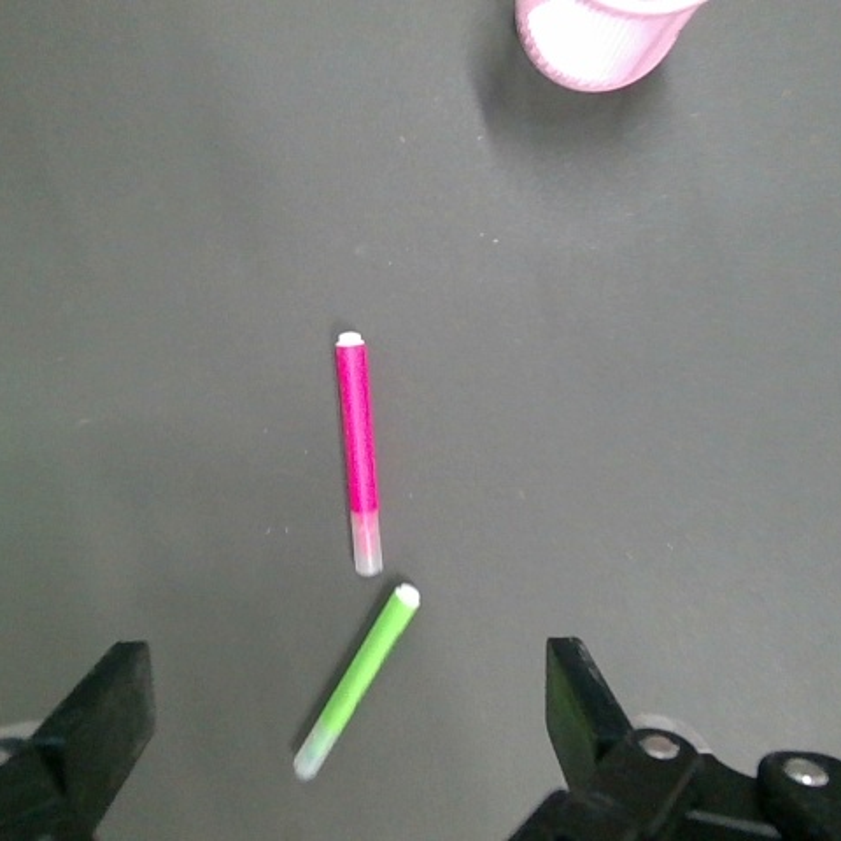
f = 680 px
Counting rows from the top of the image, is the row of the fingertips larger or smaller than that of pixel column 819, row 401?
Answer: Larger
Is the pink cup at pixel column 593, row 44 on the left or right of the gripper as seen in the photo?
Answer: Right
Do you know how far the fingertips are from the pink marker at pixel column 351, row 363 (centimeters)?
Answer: Approx. 21.9 cm
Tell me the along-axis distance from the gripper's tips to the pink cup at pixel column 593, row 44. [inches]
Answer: Approx. 5.4 in
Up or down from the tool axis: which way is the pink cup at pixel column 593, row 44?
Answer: Up
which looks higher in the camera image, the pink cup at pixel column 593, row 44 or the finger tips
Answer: The pink cup at pixel column 593, row 44
